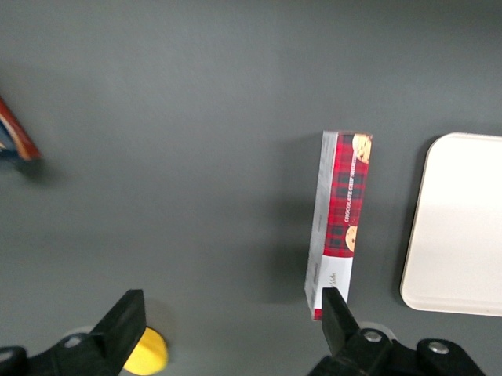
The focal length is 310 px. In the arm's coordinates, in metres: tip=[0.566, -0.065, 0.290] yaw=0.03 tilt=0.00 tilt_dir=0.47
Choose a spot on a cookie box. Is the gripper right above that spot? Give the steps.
Cookie box: at (339, 222)
Where the gripper would land: (242, 196)
Gap right in the image ~ 0.116 m
Gap up in the image ~ -0.020 m
Image right, in the arm's axes = (cos(yaw), sin(yaw)) = (cos(0.03), sin(0.03)) = (1.000, 0.030)
Image up, in the arm's axes = (-sin(yaw), cos(yaw)) = (-0.030, 1.000)
Move = gap right * image right + gap up * image up = 0.116 * (1.000, 0.030) + (-0.020) * (-0.030, 1.000) = (0.117, -0.017) m
Target = tip + move = (0.566, -0.065) + (0.117, -0.017) = (0.683, -0.082) m
Length of the move = sqrt(0.117**2 + (-0.017)**2) = 0.118 m
Lined up (within 0.02 m)? 0.118 >= 0.02, so no
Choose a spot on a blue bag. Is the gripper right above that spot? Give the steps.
Blue bag: at (16, 136)
Where the gripper would land: (242, 196)
Gap right in the image ~ -0.285 m
Gap up in the image ~ 0.089 m
Image right, in the arm's axes = (cos(yaw), sin(yaw)) = (cos(0.03), sin(0.03)) = (1.000, 0.030)
Image up, in the arm's axes = (-sin(yaw), cos(yaw)) = (-0.030, 1.000)
Move = gap right * image right + gap up * image up = -0.285 * (1.000, 0.030) + 0.089 * (-0.030, 1.000) = (-0.288, 0.080) m
Target = tip + move = (0.566, -0.065) + (-0.288, 0.080) = (0.278, 0.015) m
Length of the move = sqrt((-0.288)**2 + 0.080**2) = 0.299 m
Lined up (within 0.02 m)? 0.299 >= 0.02, so no
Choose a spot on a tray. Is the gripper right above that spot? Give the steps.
Tray: at (462, 219)
Where the gripper would land: (242, 196)
Gap right in the image ~ 0.326 m
Gap up in the image ~ -0.040 m
Image right, in the arm's axes = (cos(yaw), sin(yaw)) = (cos(0.03), sin(0.03)) = (1.000, 0.030)
Image up, in the arm's axes = (-sin(yaw), cos(yaw)) = (-0.030, 1.000)
Move = gap right * image right + gap up * image up = 0.326 * (1.000, 0.030) + (-0.040) * (-0.030, 1.000) = (0.327, -0.030) m
Target = tip + move = (0.566, -0.065) + (0.327, -0.030) = (0.893, -0.095) m
Length of the move = sqrt(0.327**2 + (-0.030)**2) = 0.328 m
Lined up (within 0.02 m)? 0.328 >= 0.02, so no
